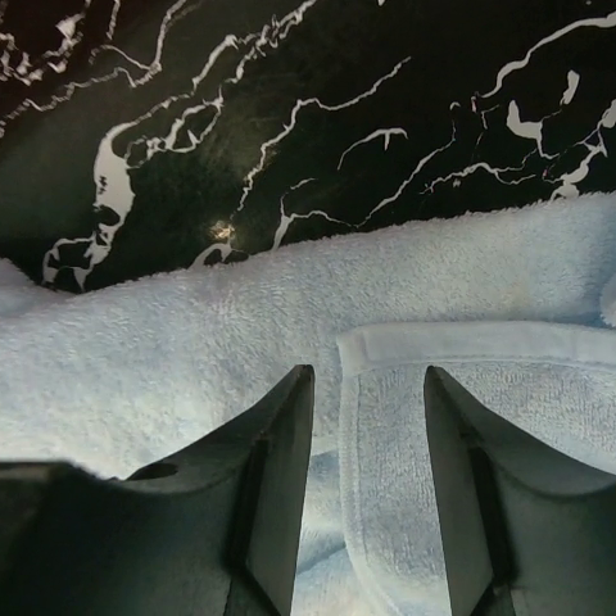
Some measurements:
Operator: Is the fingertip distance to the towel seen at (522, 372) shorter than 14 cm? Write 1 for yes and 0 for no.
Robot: 1
